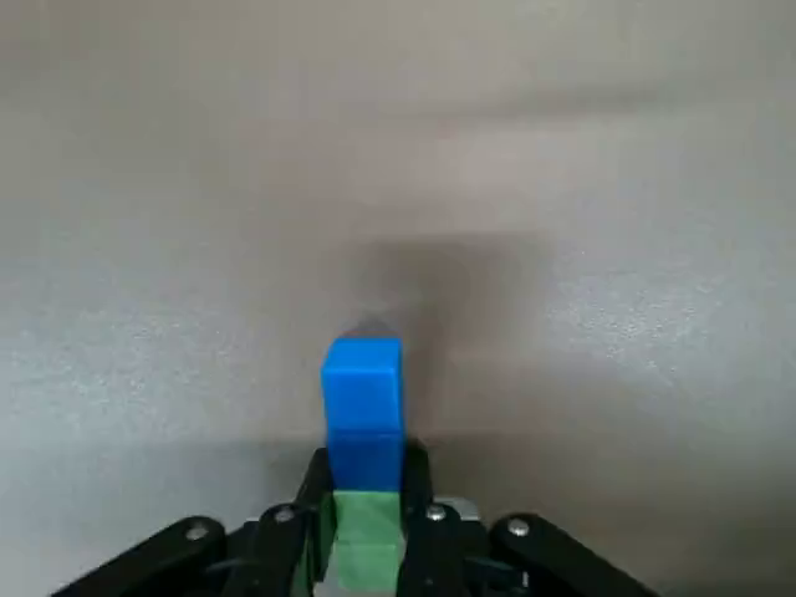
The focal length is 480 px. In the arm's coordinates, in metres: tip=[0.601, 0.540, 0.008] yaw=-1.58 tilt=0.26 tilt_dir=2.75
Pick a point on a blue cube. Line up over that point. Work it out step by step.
Blue cube: at (362, 387)
Where the gripper would land: (373, 469)
Gap right in the image ≈ 0.001 m
Gap up in the image ≈ 0.041 m
Image right, in the arm's axes = (cos(yaw), sin(yaw)) = (cos(-1.58), sin(-1.58)) = (-0.009, -1.000)
Image up, in the arm's axes = (-sin(yaw), cos(yaw)) = (1.000, -0.009)
Move = gap right × image right + gap up × image up = 0.001 × (-0.009, -1.000) + 0.041 × (1.000, -0.009) = (0.041, -0.001) m
Target = tip + move = (0.601, 0.540) + (0.041, -0.001) = (0.642, 0.539) m
Length of the move = √(0.041² + (-0.001)²) = 0.041 m
Lined up before the move (within 0.02 m)? 0.041 ≥ 0.02, so no
